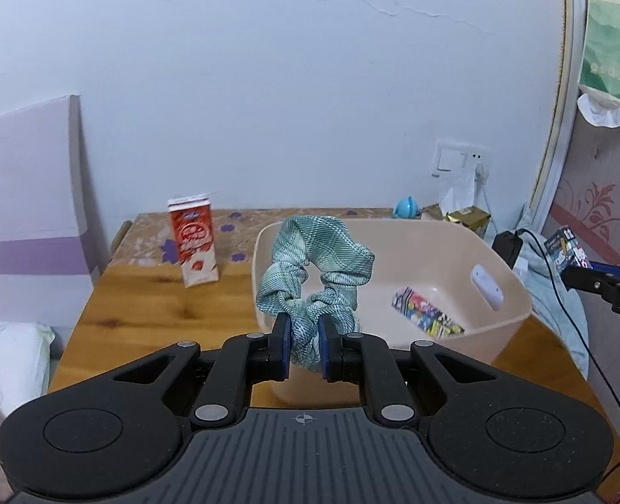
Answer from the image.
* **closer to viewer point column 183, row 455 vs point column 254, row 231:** point column 183, row 455
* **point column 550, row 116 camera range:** 62.8 centimetres
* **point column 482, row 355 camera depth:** 28.3 centimetres
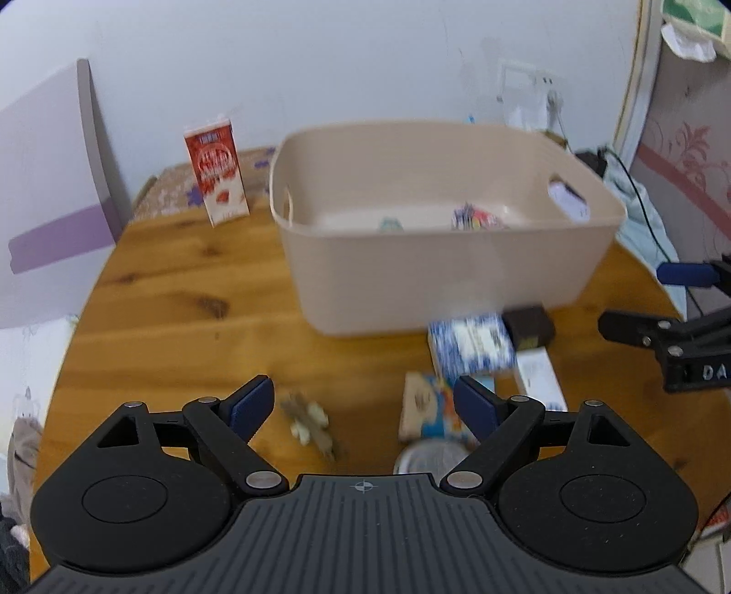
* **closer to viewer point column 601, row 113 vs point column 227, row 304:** point column 227, row 304
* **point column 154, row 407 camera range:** 23.3 centimetres
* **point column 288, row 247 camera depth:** 20.9 centimetres
